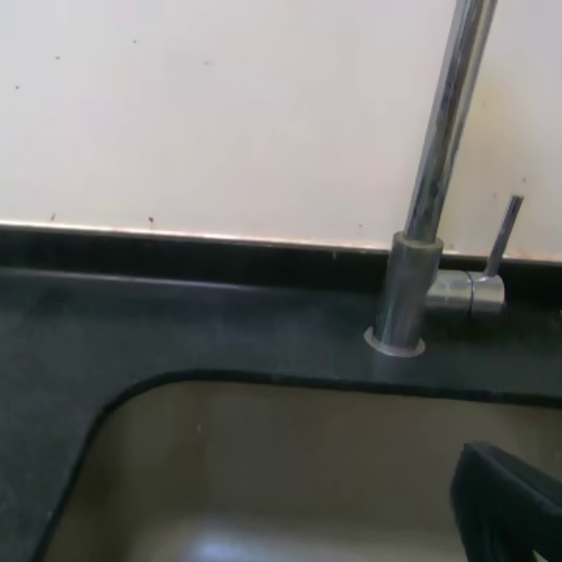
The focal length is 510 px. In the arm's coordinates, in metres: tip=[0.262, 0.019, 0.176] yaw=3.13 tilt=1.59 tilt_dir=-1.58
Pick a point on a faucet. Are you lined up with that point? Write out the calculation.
Faucet: pixel (436, 172)
Going straight down, the gripper lands: below the picture
Error right in the picture ≈ 0.152 m
Error up in the picture ≈ 0.281 m
Picture right, in the arm's axes = (cos(yaw), sin(yaw)) = (cos(3.13), sin(3.13)) = (-1.000, 0.012)
Picture up, in the arm's axes = (-sin(yaw), cos(yaw)) = (-0.012, -1.000)
Move = error right × picture right + error up × picture up = 0.152 × (-1.000, 0.012) + 0.281 × (-0.012, -1.000) = (-0.155, -0.279) m
New position = tip + move = (0.262, 0.019) + (-0.155, -0.279) = (0.107, -0.260) m
Distance to move = √((-0.155)² + (-0.279)²) = 0.319 m
Lined up (within 0.02 m)? 0.319 ≥ 0.02, so no
